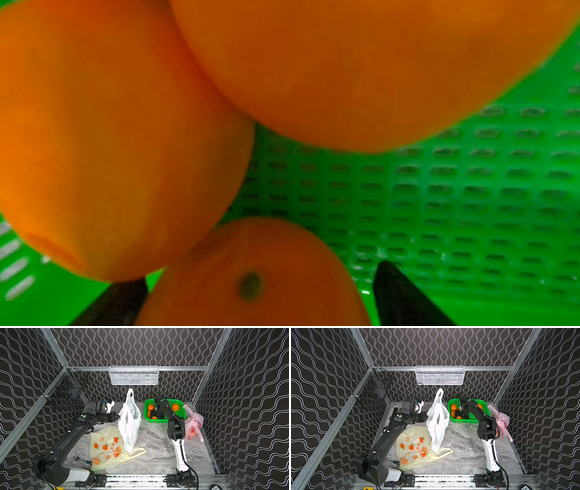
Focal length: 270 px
Question: Give the along-axis distance from the fingertip plane to the green basket located at 512,183.
Answer: 1 centimeter

Question: Which way must you shift to be aligned with the green basket located at 512,183: left or right?
Answer: right

Question: Robot, how far up or down in your own frame do you need to shift to line up with the green basket located at 512,183?
Answer: up: 3 centimeters

